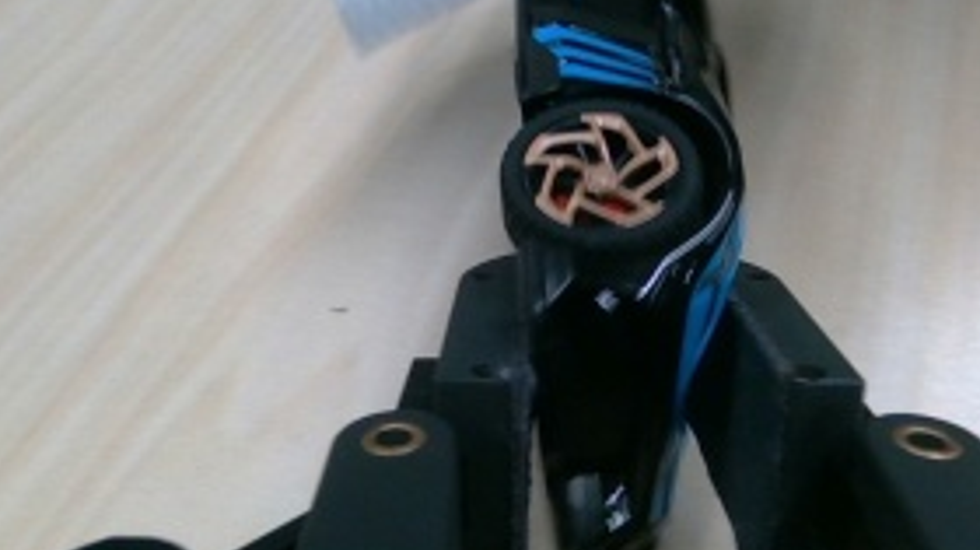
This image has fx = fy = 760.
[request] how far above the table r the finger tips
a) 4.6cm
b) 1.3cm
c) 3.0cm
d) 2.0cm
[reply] c) 3.0cm
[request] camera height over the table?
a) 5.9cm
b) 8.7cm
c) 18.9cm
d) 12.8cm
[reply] d) 12.8cm
